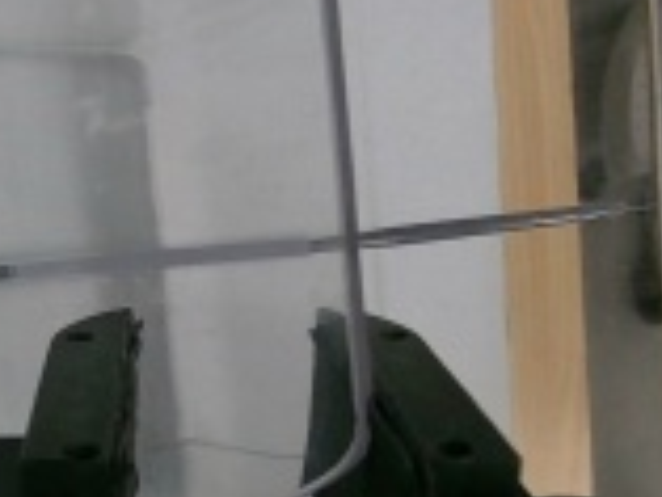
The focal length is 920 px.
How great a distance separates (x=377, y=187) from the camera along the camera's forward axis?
25.6cm

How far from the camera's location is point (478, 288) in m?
0.29

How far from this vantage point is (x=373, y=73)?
0.26 meters

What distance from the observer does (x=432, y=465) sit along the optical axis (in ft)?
0.26

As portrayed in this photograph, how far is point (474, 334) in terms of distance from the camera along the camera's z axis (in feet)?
0.95
